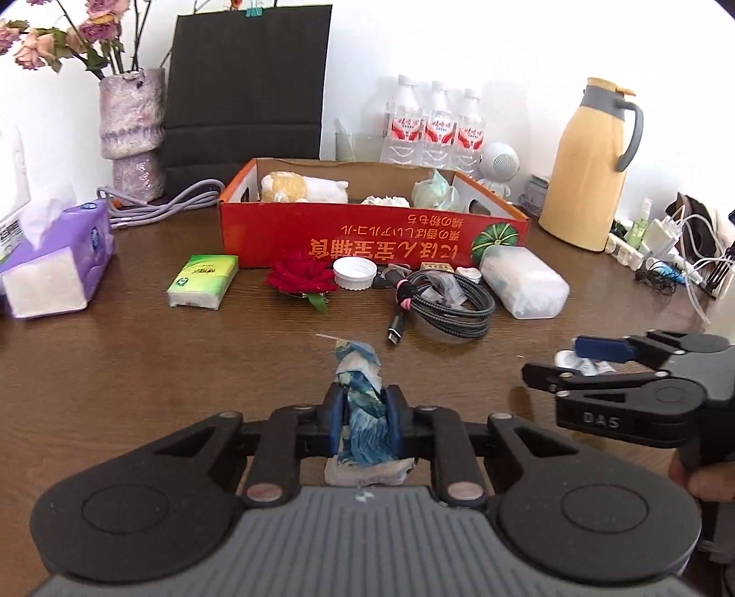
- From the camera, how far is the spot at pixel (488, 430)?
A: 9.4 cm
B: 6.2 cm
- A
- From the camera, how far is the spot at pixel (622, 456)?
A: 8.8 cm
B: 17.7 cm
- B
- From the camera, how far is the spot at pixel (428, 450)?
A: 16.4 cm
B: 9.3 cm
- B
